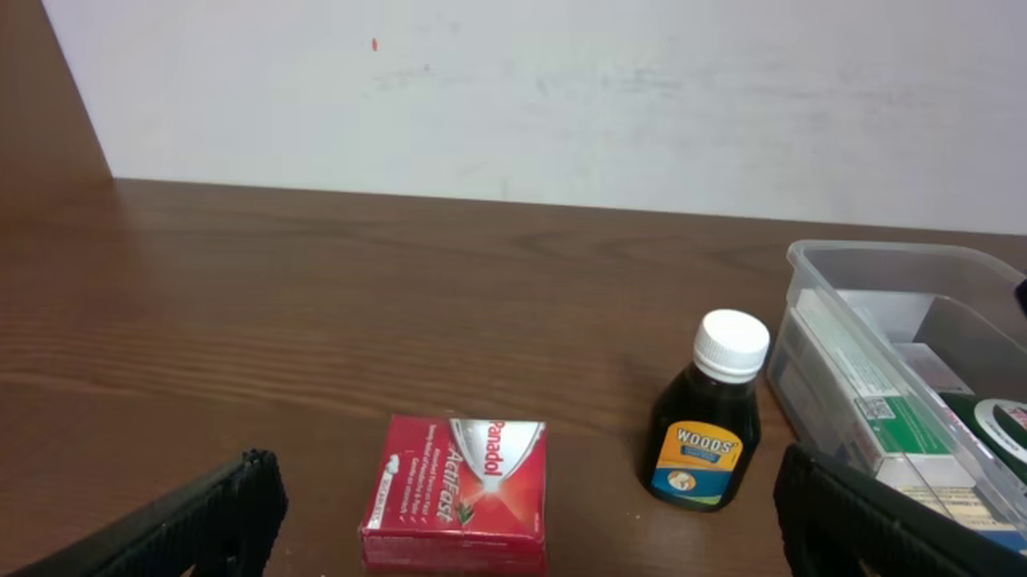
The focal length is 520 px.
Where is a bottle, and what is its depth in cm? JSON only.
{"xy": [703, 427], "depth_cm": 24.7}
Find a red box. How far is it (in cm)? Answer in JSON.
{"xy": [454, 520], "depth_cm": 23.8}
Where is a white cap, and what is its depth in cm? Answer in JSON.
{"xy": [732, 338], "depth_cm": 22.9}
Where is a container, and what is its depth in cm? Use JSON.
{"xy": [904, 334], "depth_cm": 35.9}
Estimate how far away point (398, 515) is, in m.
0.24
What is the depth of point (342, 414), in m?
0.33
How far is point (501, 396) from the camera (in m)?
0.35
